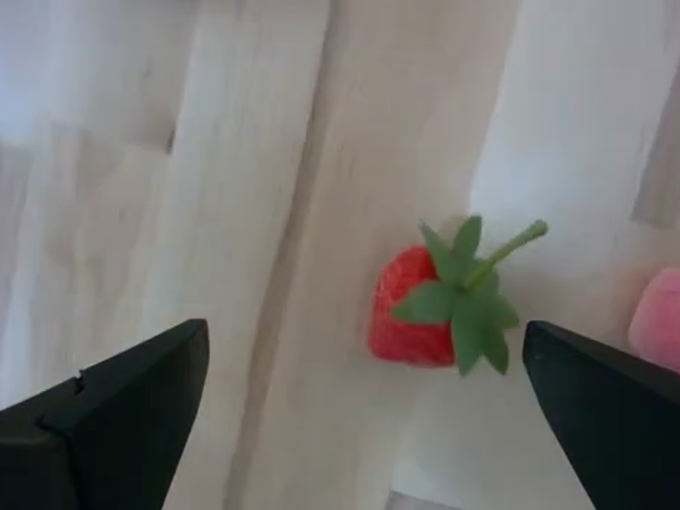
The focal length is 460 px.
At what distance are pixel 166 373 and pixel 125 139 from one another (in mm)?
87

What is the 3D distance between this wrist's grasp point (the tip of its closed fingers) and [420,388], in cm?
4.0

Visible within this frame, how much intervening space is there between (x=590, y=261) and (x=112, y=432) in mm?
127

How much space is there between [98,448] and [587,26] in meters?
0.151

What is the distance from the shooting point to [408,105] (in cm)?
13.3

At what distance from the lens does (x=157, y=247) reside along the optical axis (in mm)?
141

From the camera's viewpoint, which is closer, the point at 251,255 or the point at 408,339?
the point at 408,339

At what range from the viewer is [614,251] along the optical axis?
0.133m

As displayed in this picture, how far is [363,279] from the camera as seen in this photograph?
138mm

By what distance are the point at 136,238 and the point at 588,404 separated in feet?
0.417

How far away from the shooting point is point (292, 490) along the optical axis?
14.4 centimetres

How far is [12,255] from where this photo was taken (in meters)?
0.144

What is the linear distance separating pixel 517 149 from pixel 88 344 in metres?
0.145

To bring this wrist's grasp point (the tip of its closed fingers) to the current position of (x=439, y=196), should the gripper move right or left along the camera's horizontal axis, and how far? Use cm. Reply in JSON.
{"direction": "right", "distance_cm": 2.2}

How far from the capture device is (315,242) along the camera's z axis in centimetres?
13.8

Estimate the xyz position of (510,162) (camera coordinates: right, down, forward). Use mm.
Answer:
(49, -26, 132)

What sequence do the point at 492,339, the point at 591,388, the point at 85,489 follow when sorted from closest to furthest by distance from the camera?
the point at 85,489
the point at 591,388
the point at 492,339

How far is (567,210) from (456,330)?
2.17 inches

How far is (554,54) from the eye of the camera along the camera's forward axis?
13.0 cm

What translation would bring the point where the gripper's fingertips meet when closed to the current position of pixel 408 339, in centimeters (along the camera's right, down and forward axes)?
(1.0, 0.0, 0.4)

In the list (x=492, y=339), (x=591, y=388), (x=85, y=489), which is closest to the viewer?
(x=85, y=489)

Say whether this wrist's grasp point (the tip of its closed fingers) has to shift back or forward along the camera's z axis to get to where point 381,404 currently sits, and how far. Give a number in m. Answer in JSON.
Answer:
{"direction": "forward", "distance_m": 0.031}

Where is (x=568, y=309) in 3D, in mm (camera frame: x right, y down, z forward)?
(66, 16, 135)

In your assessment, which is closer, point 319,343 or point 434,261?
point 434,261

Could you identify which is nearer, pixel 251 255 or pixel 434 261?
pixel 434 261

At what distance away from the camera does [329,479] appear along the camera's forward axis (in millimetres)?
143

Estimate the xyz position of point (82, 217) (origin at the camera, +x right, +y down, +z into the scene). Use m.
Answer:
(-0.081, -0.012, 0.141)
